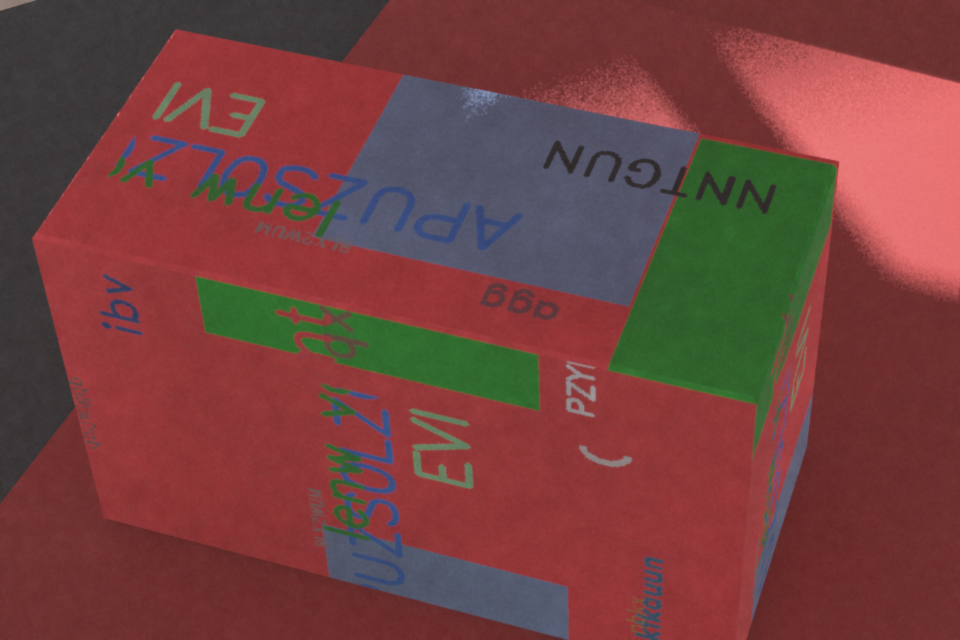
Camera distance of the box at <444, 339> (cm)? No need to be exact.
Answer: 36
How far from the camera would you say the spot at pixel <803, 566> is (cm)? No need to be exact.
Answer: 42
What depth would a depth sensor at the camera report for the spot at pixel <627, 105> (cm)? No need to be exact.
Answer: 51
